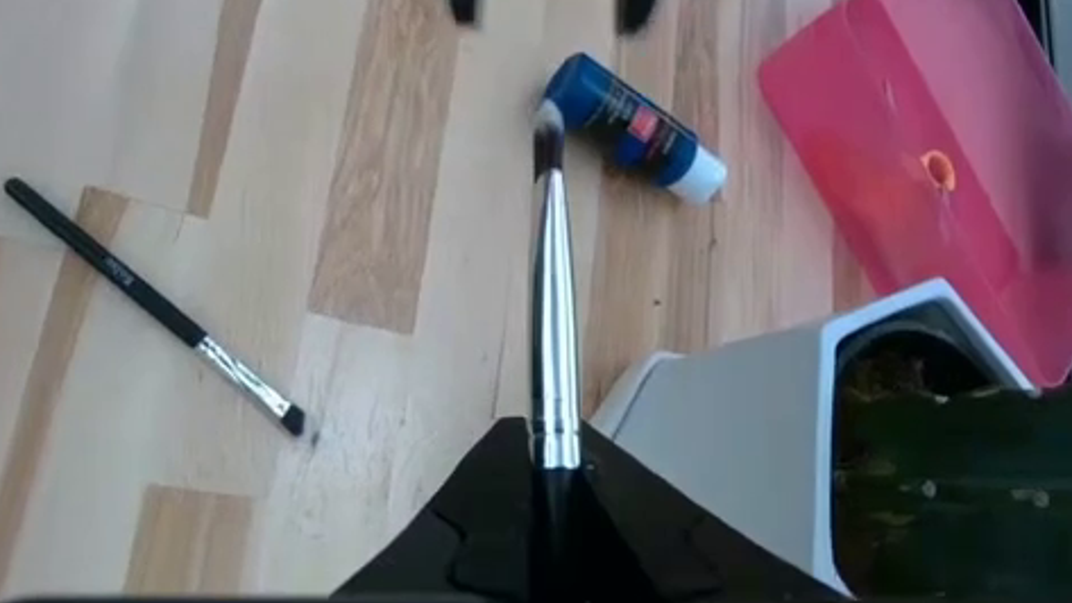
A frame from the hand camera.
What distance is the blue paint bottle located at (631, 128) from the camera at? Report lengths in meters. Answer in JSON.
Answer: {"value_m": 0.351}
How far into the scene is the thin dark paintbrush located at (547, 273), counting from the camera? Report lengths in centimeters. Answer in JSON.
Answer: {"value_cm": 10.6}
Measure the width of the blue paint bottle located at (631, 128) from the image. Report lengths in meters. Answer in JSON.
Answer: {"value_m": 0.033}
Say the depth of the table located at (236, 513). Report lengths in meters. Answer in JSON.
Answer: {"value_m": 0.269}
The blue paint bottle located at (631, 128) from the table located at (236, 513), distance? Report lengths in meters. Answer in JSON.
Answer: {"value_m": 0.243}
